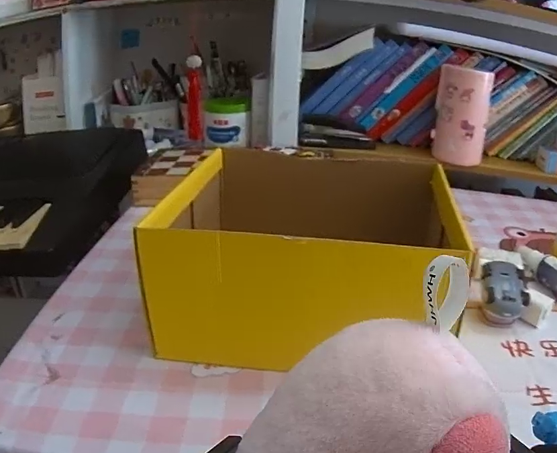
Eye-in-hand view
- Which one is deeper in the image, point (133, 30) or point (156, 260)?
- Point (133, 30) is the farther one.
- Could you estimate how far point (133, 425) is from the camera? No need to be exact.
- Roughly 328 mm from the viewpoint.
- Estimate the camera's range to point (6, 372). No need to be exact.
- It's about 377 mm away.
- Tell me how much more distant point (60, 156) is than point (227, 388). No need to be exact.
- My estimate is 407 mm.
